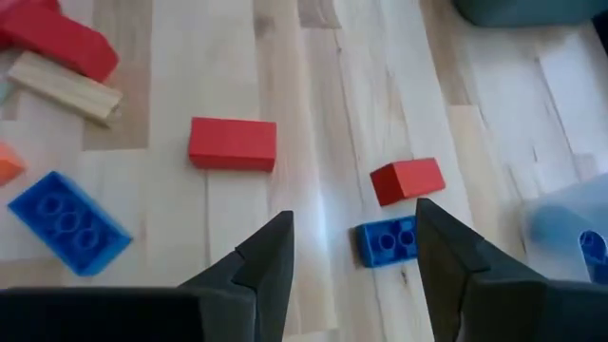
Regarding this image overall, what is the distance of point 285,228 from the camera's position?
8.9cm

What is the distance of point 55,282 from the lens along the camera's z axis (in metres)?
0.200

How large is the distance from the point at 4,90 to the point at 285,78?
0.209 metres

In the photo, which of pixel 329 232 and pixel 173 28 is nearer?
pixel 329 232

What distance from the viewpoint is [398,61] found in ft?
0.984

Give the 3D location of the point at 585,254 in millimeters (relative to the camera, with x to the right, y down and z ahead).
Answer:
(197, 58, 217)

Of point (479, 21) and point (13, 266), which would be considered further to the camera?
point (479, 21)

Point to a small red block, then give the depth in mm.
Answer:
[407, 180], 242 mm

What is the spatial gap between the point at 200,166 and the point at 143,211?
2.01 inches

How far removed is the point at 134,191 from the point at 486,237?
11.27 inches

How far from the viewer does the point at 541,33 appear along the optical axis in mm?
346

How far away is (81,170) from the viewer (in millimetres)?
222

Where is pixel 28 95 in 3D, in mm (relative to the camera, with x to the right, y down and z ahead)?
(-211, -58, 229)

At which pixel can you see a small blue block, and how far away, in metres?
(387, 240), 0.228 metres

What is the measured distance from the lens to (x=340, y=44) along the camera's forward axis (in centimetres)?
29.3

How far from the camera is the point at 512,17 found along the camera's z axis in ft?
1.032

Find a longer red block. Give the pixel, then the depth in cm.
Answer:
(233, 143), 21.6 cm

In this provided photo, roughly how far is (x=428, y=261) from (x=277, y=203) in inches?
6.43

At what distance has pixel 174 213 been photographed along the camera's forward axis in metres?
0.225

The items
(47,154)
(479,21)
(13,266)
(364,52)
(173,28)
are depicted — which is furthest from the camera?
(479,21)
